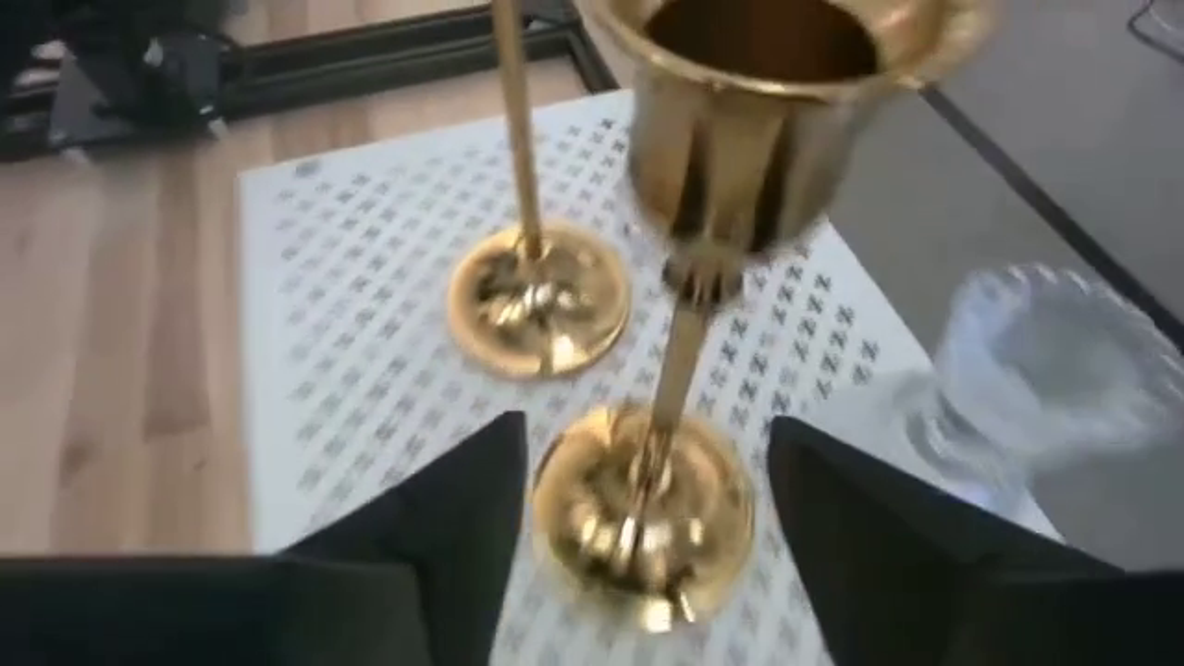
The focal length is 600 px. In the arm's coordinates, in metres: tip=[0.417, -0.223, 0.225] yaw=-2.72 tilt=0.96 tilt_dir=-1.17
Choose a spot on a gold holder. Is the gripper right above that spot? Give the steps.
Gold holder: pixel (541, 278)
Where the gripper would land: (628, 541)
Offset right in the picture ≈ -0.027 m
Offset up in the picture ≈ 0.088 m
Picture right, in the arm's axes = (cos(yaw), sin(yaw)) = (cos(-2.72), sin(-2.72)) = (-0.912, -0.409)
Picture up, in the arm's axes = (-sin(yaw), cos(yaw)) = (0.409, -0.912)
Move = offset right × picture right + offset up × picture up = -0.027 × (-0.912, -0.409) + 0.088 × (0.409, -0.912) = (0.061, -0.069) m
New position = tip + move = (0.417, -0.223) + (0.061, -0.069) = (0.478, -0.292) m
Distance to move = √(0.061² + (-0.069)²) = 0.092 m
Lined up (within 0.02 m)? 0.092 ≥ 0.02, so no
